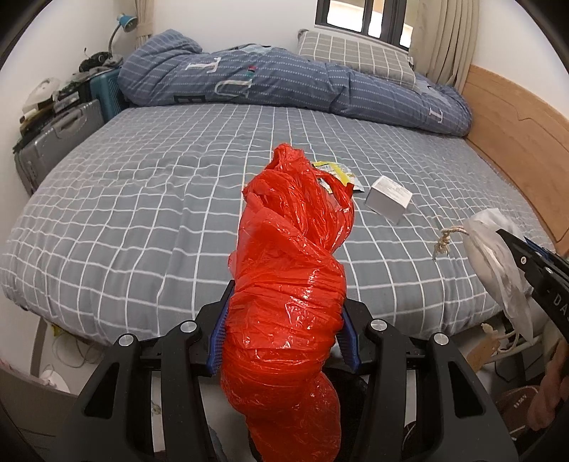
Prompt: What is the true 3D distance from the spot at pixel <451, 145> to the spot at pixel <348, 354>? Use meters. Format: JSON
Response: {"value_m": 1.280}

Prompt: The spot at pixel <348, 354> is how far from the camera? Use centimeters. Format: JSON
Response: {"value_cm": 7.0}

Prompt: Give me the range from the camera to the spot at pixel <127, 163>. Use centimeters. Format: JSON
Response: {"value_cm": 40.0}

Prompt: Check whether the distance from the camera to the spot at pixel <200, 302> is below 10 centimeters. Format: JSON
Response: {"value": false}

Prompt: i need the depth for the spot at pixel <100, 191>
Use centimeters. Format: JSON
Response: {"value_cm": 31.7}

